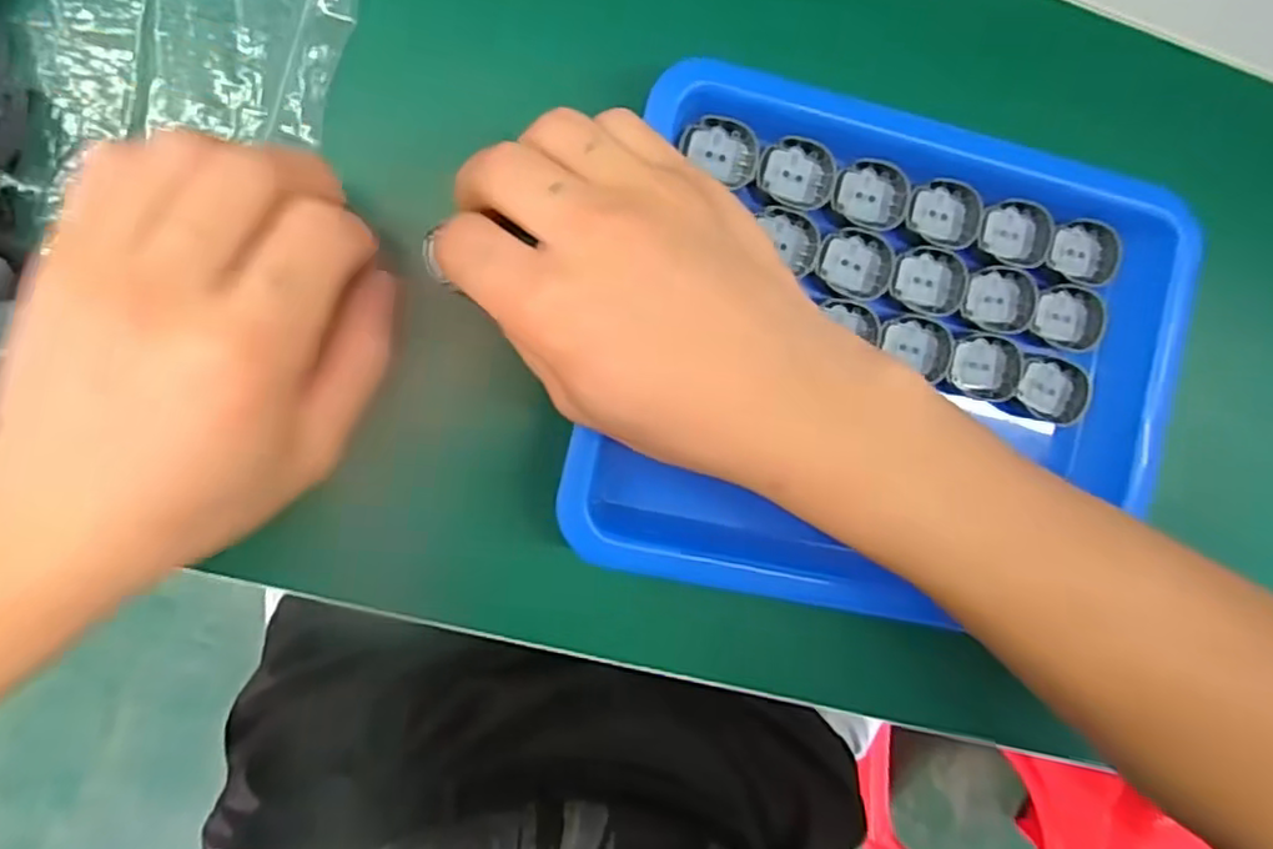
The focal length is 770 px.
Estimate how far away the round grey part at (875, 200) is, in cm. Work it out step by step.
Edge pixels: (834, 196), (908, 195)
True span ~ 2.7 cm
Span in pixels = sqrt((908 - 834)**2 + (196 - 195)**2) = 74 px
Depth = focal length * true span / span in pixels = 770 * 2.7 / 74 = 28.1 cm
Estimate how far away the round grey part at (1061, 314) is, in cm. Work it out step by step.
Edge pixels: (1028, 324), (1105, 324)
True span ~ 3.0 cm
Span in pixels = 1105 - 1028 = 77 px
Depth = focal length * true span / span in pixels = 770 * 3.0 / 77 = 30.0 cm
